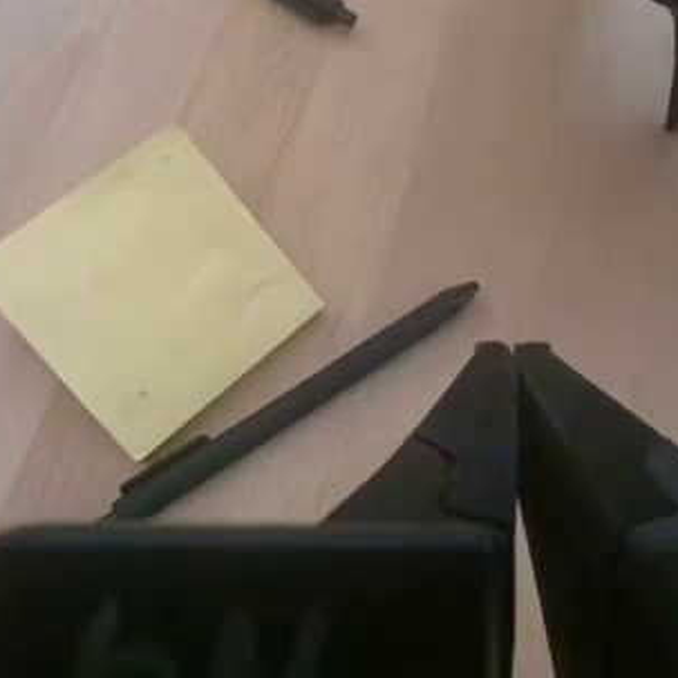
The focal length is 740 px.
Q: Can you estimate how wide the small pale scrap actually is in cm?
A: around 8 cm
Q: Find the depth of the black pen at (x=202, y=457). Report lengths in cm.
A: around 23 cm
